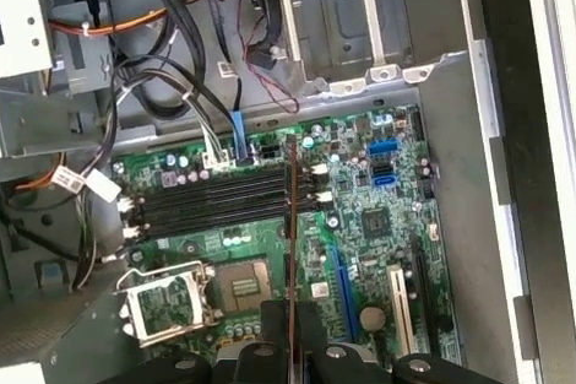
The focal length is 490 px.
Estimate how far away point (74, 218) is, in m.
0.391
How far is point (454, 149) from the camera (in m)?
0.321
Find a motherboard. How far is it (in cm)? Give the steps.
Pixel: (202, 211)
Edge pixels: (138, 275), (440, 232)
Apparent span = √((440 - 138)² + (275 - 232)²) = 305 px
Physical span ≈ 23.4 cm
Depth = focal length · physical span / apparent span = 490 · 23.4 / 305 = 37.6 cm
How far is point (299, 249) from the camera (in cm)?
38.1
